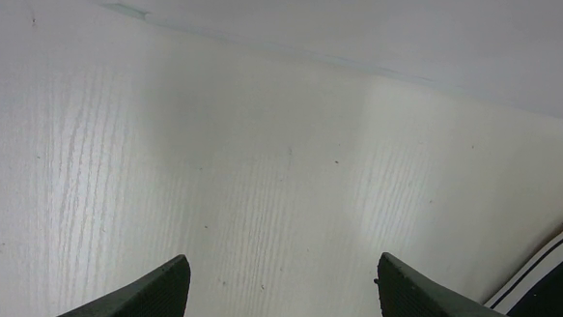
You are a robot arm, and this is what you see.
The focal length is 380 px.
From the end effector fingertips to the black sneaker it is 326 mm.
